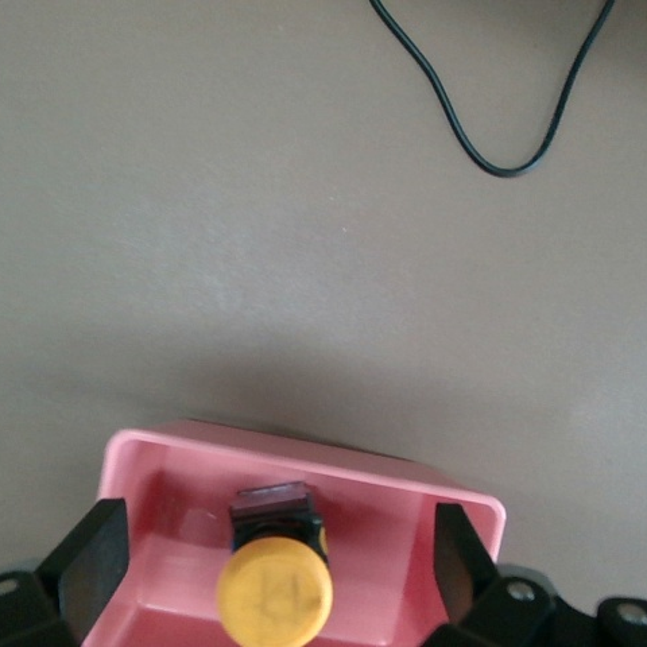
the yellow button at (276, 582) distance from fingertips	27 mm
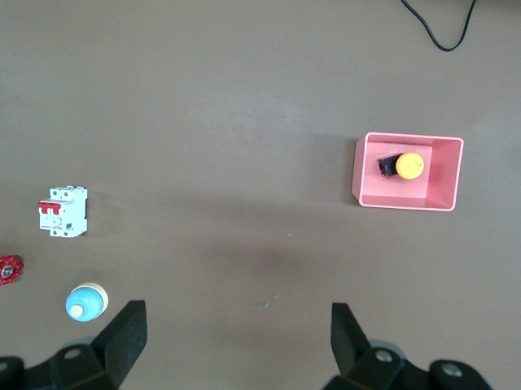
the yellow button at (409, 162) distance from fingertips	374 mm
